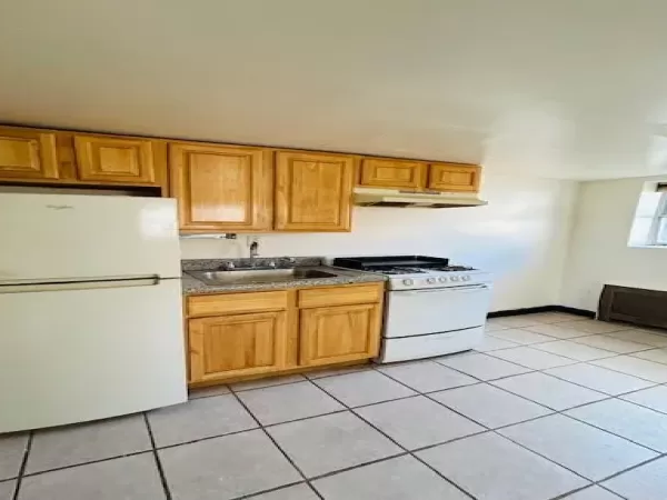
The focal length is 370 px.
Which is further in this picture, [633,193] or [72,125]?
[633,193]

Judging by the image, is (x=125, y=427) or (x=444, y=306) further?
(x=444, y=306)

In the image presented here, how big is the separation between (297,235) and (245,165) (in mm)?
887

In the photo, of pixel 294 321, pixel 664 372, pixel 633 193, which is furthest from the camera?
pixel 633 193

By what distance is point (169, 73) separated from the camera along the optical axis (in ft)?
4.75

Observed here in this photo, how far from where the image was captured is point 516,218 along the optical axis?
15.5 ft

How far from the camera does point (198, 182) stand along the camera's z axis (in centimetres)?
260

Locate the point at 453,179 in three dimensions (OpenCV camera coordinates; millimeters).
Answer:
(1166, -697, 3727)

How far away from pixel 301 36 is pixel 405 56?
40 centimetres

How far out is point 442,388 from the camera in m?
2.80

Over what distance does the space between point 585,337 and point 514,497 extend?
126 inches

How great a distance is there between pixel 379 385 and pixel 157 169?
7.42 ft

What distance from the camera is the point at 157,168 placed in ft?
8.10

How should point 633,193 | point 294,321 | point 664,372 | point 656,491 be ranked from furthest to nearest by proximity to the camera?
point 633,193 > point 664,372 > point 294,321 > point 656,491

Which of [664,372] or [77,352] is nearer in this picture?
[77,352]

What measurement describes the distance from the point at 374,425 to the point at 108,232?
191 cm

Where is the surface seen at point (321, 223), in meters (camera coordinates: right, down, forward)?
(-0.11, -0.22, 3.12)

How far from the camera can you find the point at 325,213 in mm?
3123

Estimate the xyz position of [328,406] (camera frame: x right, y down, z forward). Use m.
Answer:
(-0.04, 1.04, 2.44)

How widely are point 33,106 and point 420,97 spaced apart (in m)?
1.96

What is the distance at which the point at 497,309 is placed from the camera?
4.90m

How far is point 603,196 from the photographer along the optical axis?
501cm

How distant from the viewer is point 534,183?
15.8 ft
